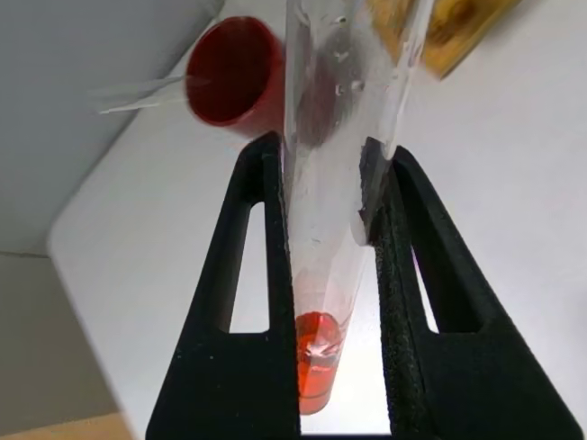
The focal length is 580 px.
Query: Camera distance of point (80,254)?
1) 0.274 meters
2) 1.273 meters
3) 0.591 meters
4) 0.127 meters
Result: 3)
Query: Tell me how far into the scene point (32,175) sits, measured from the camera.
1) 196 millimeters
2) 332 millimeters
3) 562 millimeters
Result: 3)
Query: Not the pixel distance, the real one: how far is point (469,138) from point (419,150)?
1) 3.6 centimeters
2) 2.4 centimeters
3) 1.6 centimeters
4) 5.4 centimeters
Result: 1)
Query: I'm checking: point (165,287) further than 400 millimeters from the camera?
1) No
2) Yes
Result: 2)
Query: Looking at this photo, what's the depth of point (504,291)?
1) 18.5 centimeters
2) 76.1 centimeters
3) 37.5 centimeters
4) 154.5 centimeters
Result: 3)
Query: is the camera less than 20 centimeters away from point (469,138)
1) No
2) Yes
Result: 1)
